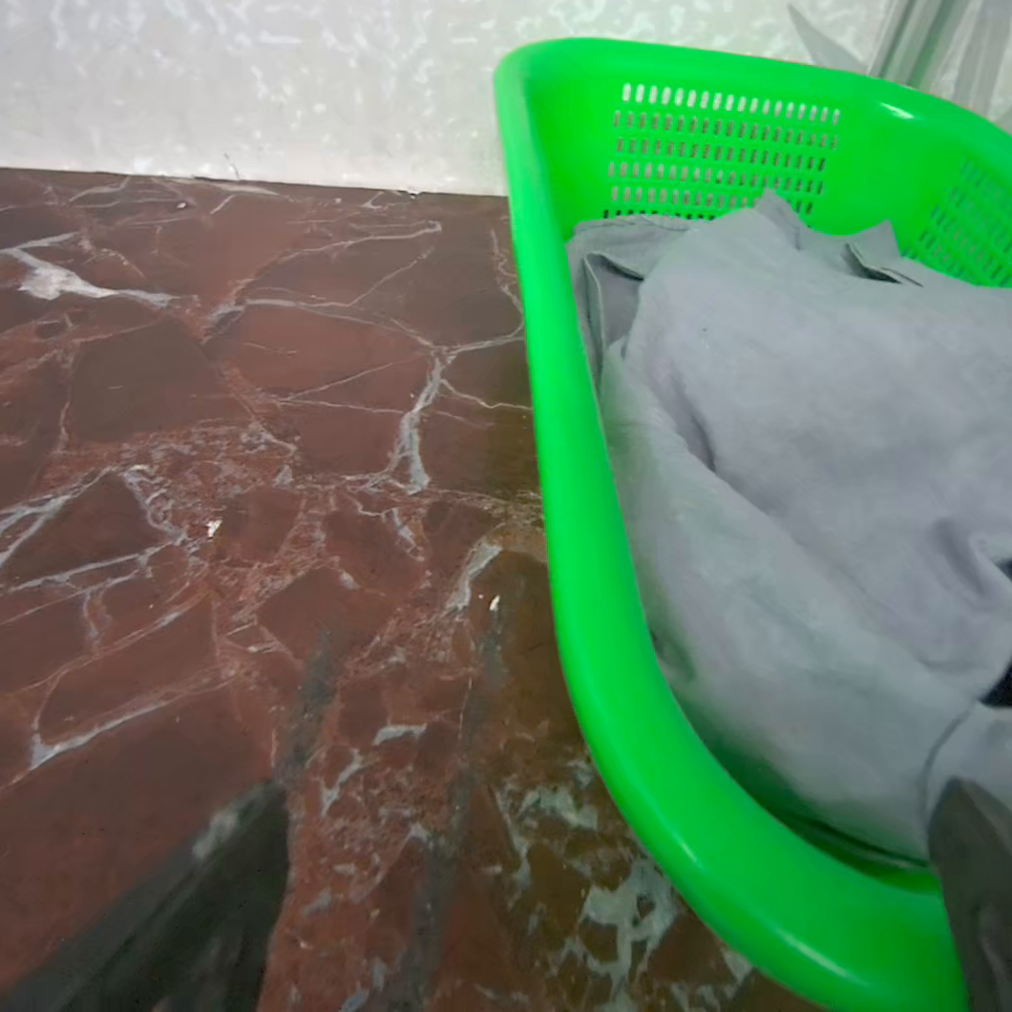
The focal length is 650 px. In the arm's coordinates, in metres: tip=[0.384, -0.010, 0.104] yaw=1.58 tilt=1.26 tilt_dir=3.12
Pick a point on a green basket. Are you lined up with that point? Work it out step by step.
Green basket: at (698, 819)
Going straight down, the gripper lands at: (552, 947)
Error right in the image ~ 0.016 m
Error up in the image ~ 0.000 m
Image right, in the arm's axes = (cos(yaw), sin(yaw)) = (cos(1.58), sin(1.58)) = (-0.009, 1.000)
Image up, in the arm's axes = (-sin(yaw), cos(yaw)) = (-1.000, -0.009)
Move = error right * image right + error up * image up = 0.016 * (-0.009, 1.000) + 0.000 * (-1.000, -0.009) = (0.000, 0.016) m
Target = tip + move = (0.384, -0.010) + (0.000, 0.016) = (0.384, 0.006) m
Distance to move = sqrt(0.000**2 + 0.016**2) = 0.016 m
Lined up (within 0.02 m)? 0.016 < 0.02, so yes
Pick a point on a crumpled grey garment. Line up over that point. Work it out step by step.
Crumpled grey garment: at (896, 480)
Going straight down, the gripper lands at: (552, 947)
Error right in the image ~ 0.117 m
Error up in the image ~ 0.124 m
Image right, in the arm's axes = (cos(yaw), sin(yaw)) = (cos(1.58), sin(1.58)) = (-0.009, 1.000)
Image up, in the arm's axes = (-sin(yaw), cos(yaw)) = (-1.000, -0.009)
Move = error right * image right + error up * image up = 0.117 * (-0.009, 1.000) + 0.124 * (-1.000, -0.009) = (-0.125, 0.116) m
Target = tip + move = (0.384, -0.010) + (-0.125, 0.116) = (0.259, 0.106) m
Distance to move = sqrt((-0.125)**2 + 0.116**2) = 0.171 m
Lined up already (within 0.02 m)? 0.171 >= 0.02, so no
